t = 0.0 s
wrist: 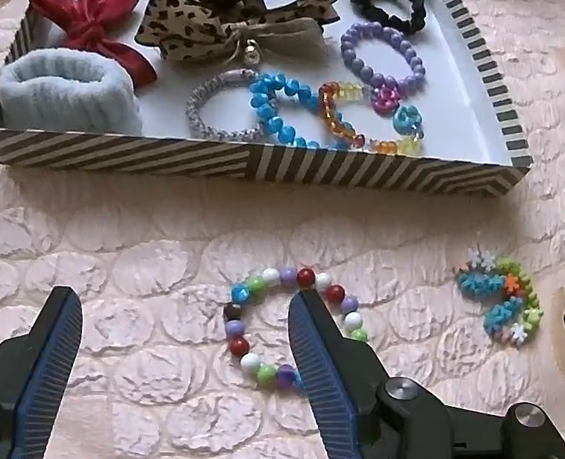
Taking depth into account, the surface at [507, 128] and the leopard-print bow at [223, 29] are 20 cm apart.
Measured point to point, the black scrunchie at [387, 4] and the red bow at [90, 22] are 25 cm apart.
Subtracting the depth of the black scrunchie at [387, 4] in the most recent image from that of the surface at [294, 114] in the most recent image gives -7 cm.
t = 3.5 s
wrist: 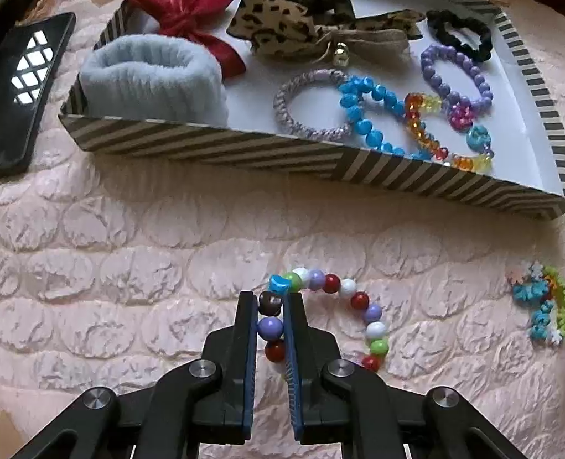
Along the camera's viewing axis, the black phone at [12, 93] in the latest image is 17 cm out.
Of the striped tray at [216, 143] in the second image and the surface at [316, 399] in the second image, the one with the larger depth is the striped tray at [216, 143] in the second image.
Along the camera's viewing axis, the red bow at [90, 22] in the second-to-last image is 26 cm out.
